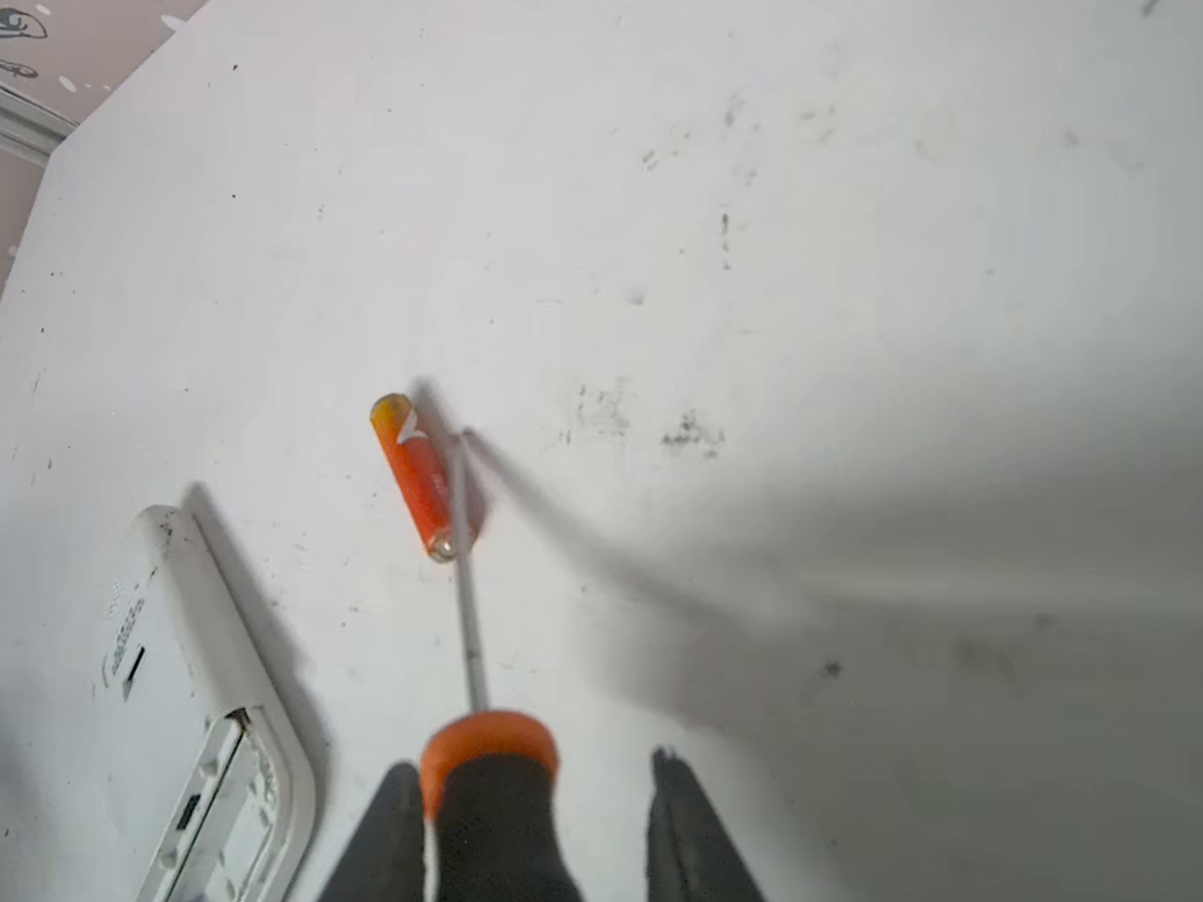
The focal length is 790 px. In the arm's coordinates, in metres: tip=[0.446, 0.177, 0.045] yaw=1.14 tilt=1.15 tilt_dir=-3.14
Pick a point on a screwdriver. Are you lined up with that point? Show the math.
Screwdriver: pixel (489, 877)
Spot straight below the gripper: (527, 796)
Offset right in the picture ≈ 0.003 m
Offset up in the picture ≈ -0.007 m
Picture right, in the arm's axes = (cos(yaw), sin(yaw)) = (cos(1.14), sin(1.14)) = (0.418, 0.909)
Picture up, in the arm's axes = (-sin(yaw), cos(yaw)) = (-0.909, 0.418)
Move = offset right × picture right + offset up × picture up = 0.003 × (0.418, 0.909) + (-0.007) × (-0.909, 0.418) = (0.008, 0.000) m
Target = tip + move = (0.446, 0.177) + (0.008, 0.000) = (0.454, 0.177) m
Distance to move = √(0.008² + 0.000²) = 0.008 m
Lined up (within 0.02 m)? 0.008 < 0.02, so yes
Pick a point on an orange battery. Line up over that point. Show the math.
Orange battery: pixel (419, 475)
Spot straight below the gripper: (527, 796)
Offset right in the picture ≈ -0.050 m
Offset up in the picture ≈ 0.057 m
Picture right, in the arm's axes = (cos(yaw), sin(yaw)) = (cos(1.14), sin(1.14)) = (0.418, 0.909)
Picture up, in the arm's axes = (-sin(yaw), cos(yaw)) = (-0.909, 0.418)
Move = offset right × picture right + offset up × picture up = -0.050 × (0.418, 0.909) + 0.057 × (-0.909, 0.418) = (-0.073, -0.022) m
Target = tip + move = (0.446, 0.177) + (-0.073, -0.022) = (0.373, 0.155) m
Distance to move = √((-0.073)² + (-0.022)²) = 0.076 m
Lined up already (within 0.02 m)? 0.076 ≥ 0.02, so no
